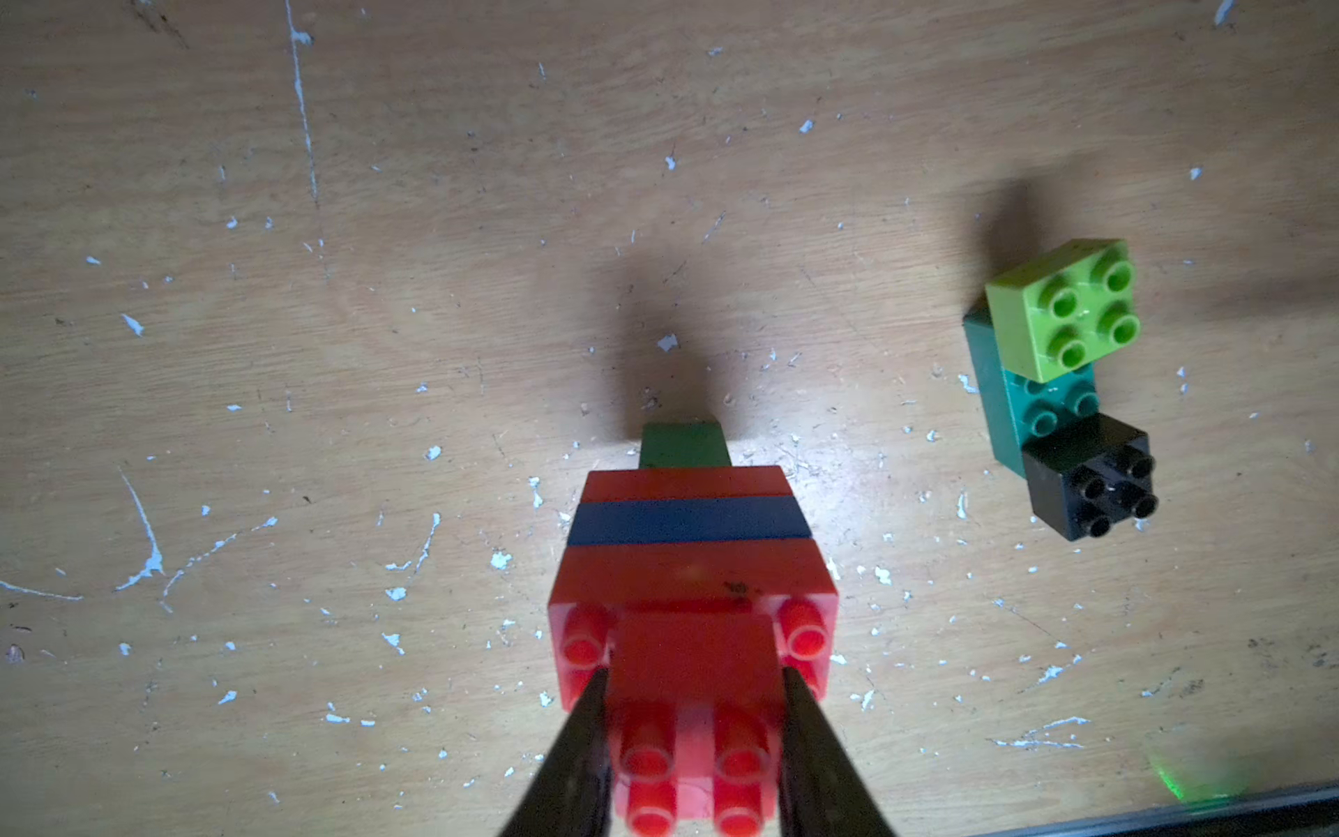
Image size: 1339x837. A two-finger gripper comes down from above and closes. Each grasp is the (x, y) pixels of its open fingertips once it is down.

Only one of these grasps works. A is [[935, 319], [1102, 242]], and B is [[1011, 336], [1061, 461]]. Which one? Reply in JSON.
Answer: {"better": "A", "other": "too_narrow"}

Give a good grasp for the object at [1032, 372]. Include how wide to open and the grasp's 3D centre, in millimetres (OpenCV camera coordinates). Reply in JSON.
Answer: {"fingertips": [[964, 440], [1114, 363]], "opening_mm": 60, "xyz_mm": [137, -8, 183]}

